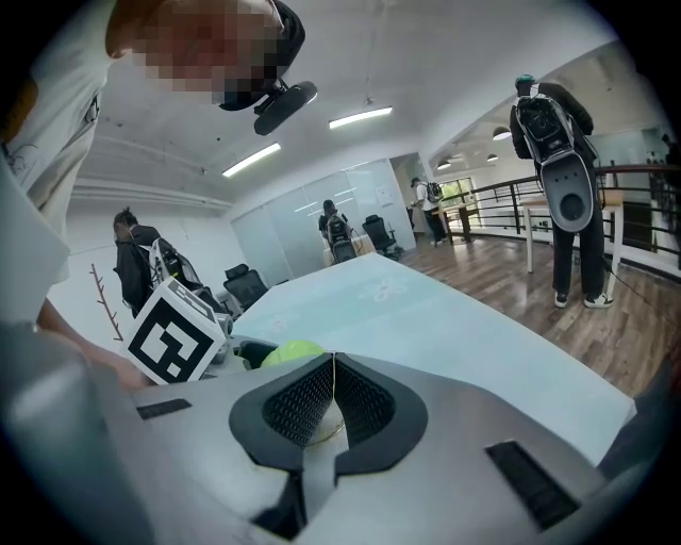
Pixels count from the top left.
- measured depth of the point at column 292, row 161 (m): 3.11
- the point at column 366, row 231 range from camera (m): 3.33
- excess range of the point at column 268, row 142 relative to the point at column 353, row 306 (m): 2.17
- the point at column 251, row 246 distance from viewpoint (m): 3.58
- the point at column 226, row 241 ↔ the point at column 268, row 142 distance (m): 2.38
